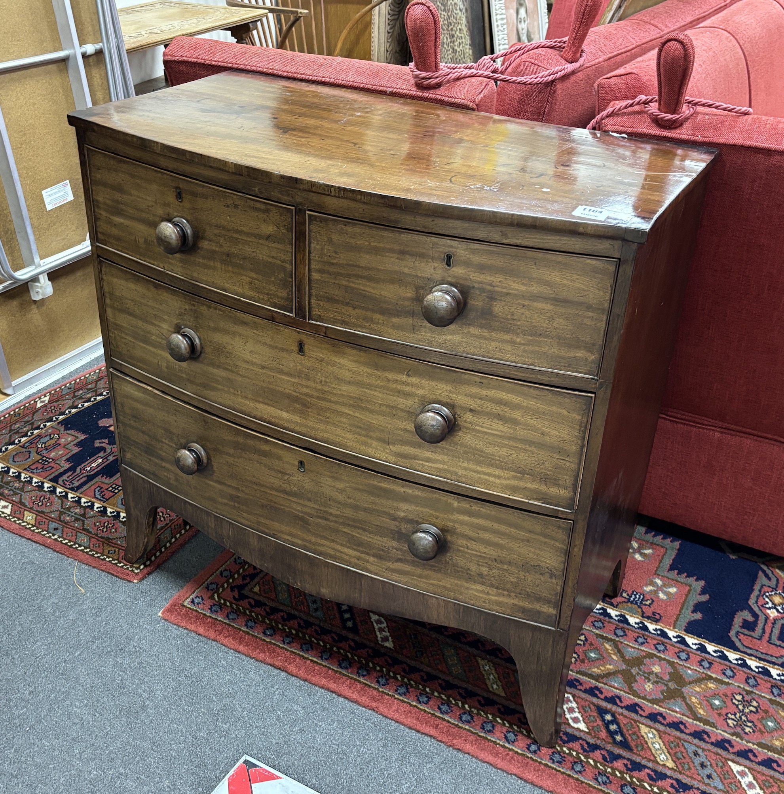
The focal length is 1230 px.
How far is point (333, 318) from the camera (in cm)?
164.2
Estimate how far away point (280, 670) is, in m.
1.929
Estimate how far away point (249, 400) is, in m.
1.780
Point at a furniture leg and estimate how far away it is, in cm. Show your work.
Location: (541, 678)
Opposite edges: (537, 627), (546, 746)
Apparent size = √((546 − 537)² + (746 − 627)²) = 119 px
True size ≈ 17.0 cm
Depth = focal length × true size / apparent size = 1230 × 17.0 / 119 = 175.7 cm
